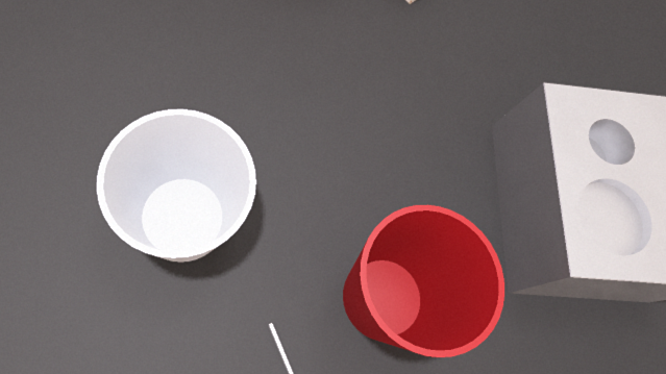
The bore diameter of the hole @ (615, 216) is 4.6 cm.
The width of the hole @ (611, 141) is 3.0 cm.
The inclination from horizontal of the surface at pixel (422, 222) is 82°.
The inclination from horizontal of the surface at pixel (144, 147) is 81°.
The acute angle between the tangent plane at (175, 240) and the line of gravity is 90°.
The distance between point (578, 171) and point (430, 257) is 10.1 cm.
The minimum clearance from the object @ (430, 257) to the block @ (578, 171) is 5.0 cm.
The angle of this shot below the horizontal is 68°.
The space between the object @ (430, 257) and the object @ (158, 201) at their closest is 6.0 cm.
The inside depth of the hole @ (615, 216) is 0.7 cm.
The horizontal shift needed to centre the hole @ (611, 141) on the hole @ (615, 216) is 4.8 cm.
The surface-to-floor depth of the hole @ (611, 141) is 2.6 cm.
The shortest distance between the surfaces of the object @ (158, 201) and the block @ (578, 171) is 17.7 cm.
